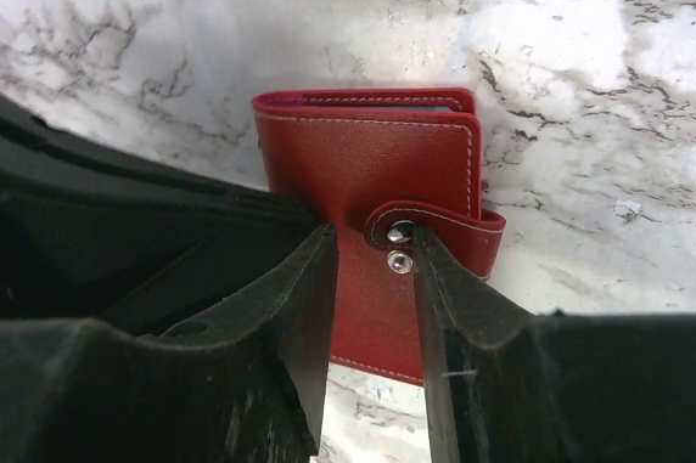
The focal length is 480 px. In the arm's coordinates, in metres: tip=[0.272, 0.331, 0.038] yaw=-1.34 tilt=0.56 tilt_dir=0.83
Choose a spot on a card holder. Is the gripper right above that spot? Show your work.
Card holder: at (382, 159)
Going straight down, the gripper lands at: (378, 232)
Offset right in the picture ≈ 0.002 m
Offset up in the picture ≈ 0.024 m
Picture right, in the arm's axes = (cos(yaw), sin(yaw)) = (cos(-1.34), sin(-1.34)) = (0.229, -0.973)
Picture up, in the arm's axes = (-sin(yaw), cos(yaw)) = (0.973, 0.229)
Move = offset right · picture right + offset up · picture up = 0.002 · (0.229, -0.973) + 0.024 · (0.973, 0.229) = (0.024, 0.004) m
Goal = tip + move = (0.272, 0.331) + (0.024, 0.004) = (0.296, 0.335) m
Distance to move = √(0.024² + 0.004²) = 0.024 m
Lined up (within 0.02 m)? 0.024 ≥ 0.02, so no
